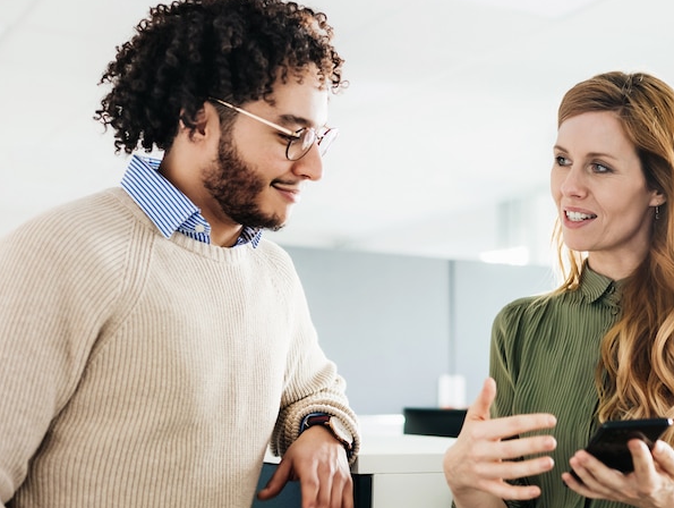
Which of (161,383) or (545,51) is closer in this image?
(161,383)

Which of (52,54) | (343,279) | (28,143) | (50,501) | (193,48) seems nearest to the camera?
(50,501)

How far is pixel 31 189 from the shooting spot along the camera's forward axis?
7.83 meters

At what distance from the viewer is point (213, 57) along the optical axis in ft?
4.25

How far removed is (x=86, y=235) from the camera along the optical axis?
1.10m

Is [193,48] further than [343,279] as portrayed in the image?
No

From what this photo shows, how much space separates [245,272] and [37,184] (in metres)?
6.68

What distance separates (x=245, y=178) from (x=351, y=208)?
23.7ft

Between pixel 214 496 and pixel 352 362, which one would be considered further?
pixel 352 362

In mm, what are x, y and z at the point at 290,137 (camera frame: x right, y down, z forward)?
(-59, -149, 1278)

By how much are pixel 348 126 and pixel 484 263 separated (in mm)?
1701

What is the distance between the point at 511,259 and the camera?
7.82m

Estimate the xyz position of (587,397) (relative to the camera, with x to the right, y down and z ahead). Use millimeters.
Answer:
(329, 188, 1304)

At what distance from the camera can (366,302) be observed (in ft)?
12.8

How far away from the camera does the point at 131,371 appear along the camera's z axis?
1.09 m

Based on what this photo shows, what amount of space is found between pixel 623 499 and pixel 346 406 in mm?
414

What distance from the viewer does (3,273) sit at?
1.04 meters

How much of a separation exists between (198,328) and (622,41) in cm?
356

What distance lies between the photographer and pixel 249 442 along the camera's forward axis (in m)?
1.20

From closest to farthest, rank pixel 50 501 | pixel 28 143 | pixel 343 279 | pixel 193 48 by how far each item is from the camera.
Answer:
pixel 50 501 < pixel 193 48 < pixel 343 279 < pixel 28 143

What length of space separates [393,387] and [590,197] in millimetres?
2690

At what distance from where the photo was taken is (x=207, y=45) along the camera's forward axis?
1.30m

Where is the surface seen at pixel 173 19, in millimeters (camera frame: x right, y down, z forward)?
(-217, -311, 1331)
